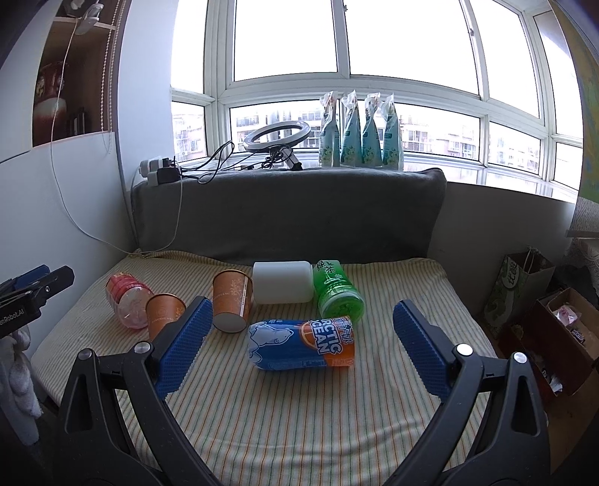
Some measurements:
How wide does the white cylinder measure? Use a full sentence. Answer: The physical width of the white cylinder comes out to 9.5 centimetres.
Okay, the striped cushion versus the green bottle: which one's closer to the camera? Use a full sentence. Answer: Comparing the striped cushion with the green bottle, the nearer to the camera is the striped cushion.
From the camera, how far is the white cylinder? Tell me briefly. Answer: The depth of the white cylinder is 35.7 centimetres.
